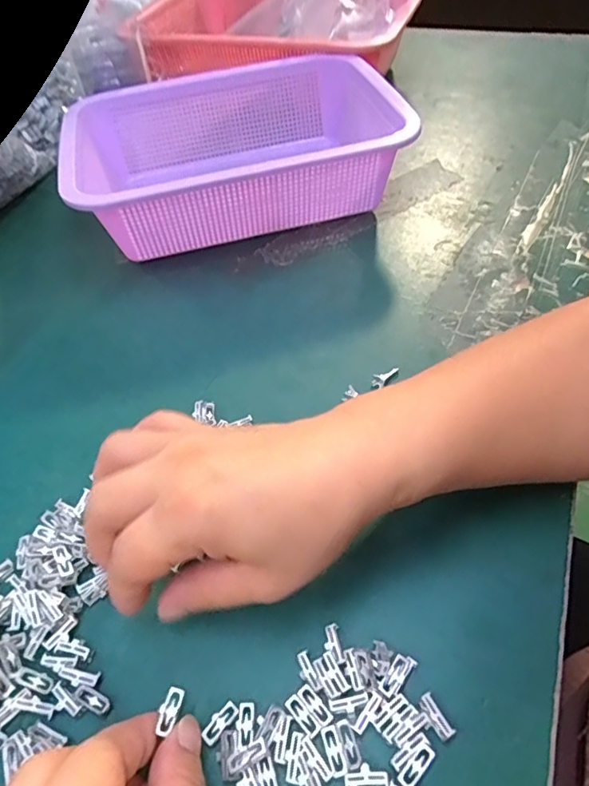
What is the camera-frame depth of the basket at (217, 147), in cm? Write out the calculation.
Opposite edges: (58, 193), (419, 116)
True span across the line of sight ≈ 31.5 cm
Span in pixels = √((419 − 58)² + (193 − 116)²) = 369 px
Focal length ≈ 520 px
Depth = focal length × true span / span in pixels = 520 × 31.5 / 369 = 44.4 cm
